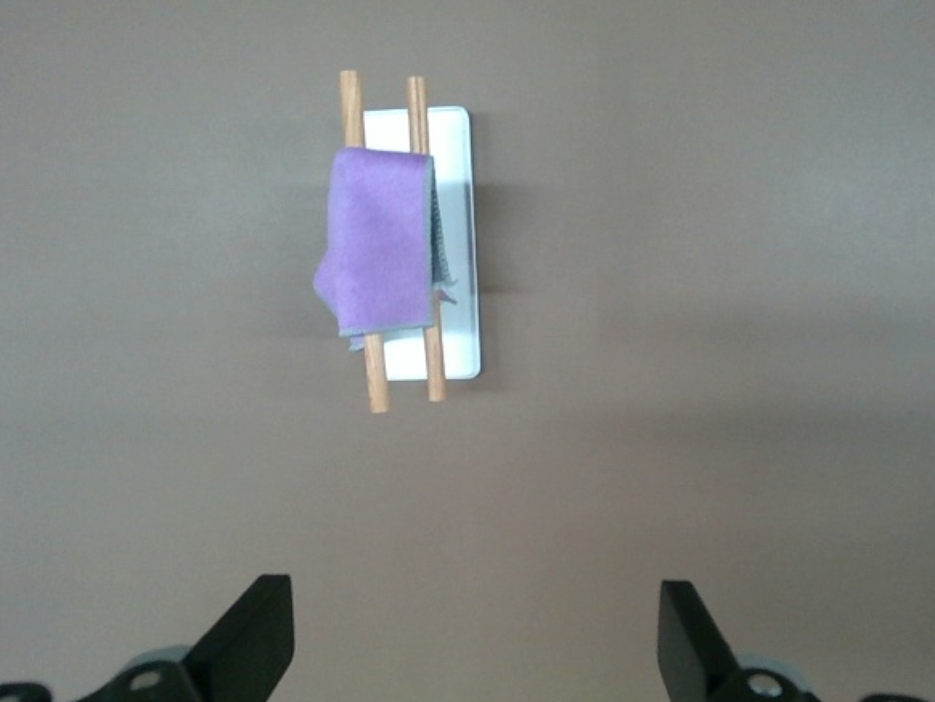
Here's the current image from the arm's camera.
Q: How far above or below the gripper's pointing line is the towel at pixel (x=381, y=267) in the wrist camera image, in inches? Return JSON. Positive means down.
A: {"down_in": -4.6}
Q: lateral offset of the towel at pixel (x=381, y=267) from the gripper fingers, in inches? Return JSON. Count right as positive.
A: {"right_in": -3.4}
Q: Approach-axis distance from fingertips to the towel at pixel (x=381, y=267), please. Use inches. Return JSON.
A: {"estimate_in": 11.4}
